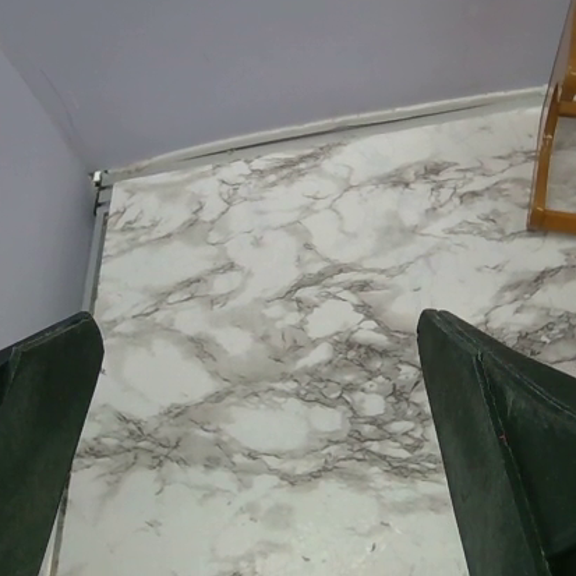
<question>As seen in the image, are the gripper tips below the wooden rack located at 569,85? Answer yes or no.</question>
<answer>Yes.</answer>
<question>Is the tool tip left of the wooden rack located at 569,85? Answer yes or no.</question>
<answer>Yes.</answer>
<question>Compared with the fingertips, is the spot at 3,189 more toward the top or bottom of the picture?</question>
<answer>Top.</answer>
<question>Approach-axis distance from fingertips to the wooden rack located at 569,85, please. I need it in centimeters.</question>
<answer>32.3 cm.</answer>
